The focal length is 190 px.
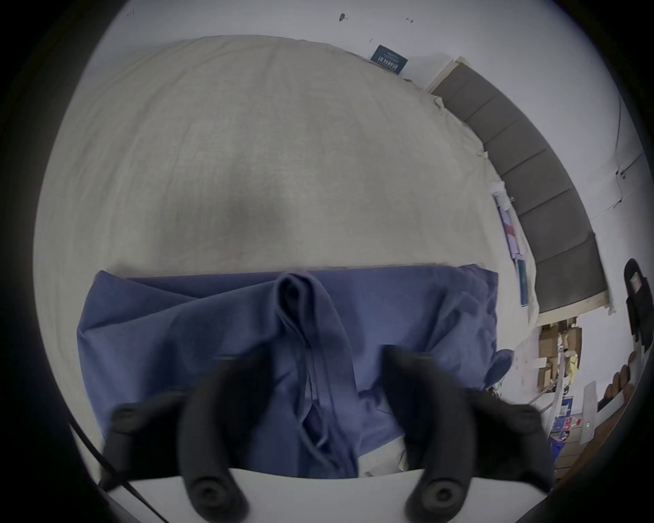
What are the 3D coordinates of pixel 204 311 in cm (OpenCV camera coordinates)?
(-8.2, 3.3, 10.9)

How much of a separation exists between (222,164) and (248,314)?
130 mm

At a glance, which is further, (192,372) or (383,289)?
(383,289)

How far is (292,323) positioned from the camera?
12.5cm

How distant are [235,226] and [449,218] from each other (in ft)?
0.94

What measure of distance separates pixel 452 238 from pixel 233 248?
10.84 inches

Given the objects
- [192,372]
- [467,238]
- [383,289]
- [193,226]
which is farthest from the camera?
[467,238]

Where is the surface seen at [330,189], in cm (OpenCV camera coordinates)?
(0.3, -7.1, 17.8)

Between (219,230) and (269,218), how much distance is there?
0.04 meters

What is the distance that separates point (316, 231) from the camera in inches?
6.29

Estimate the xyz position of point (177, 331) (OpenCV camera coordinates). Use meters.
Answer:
(-0.101, 0.047, 0.099)

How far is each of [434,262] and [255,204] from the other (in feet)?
0.67

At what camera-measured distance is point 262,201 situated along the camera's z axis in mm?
148

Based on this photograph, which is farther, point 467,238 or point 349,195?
point 467,238

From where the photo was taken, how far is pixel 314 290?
130 millimetres

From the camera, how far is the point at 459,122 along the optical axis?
20.39 inches

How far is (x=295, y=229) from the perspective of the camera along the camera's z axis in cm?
15.3

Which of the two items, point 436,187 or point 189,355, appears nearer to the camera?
point 189,355

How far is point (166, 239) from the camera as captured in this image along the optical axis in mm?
109

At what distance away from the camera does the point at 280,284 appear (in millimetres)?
128

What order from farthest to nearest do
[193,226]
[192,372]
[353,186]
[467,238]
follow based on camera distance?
[467,238] > [353,186] > [193,226] > [192,372]

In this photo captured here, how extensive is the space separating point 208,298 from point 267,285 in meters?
0.04

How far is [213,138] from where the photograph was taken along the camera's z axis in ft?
0.47
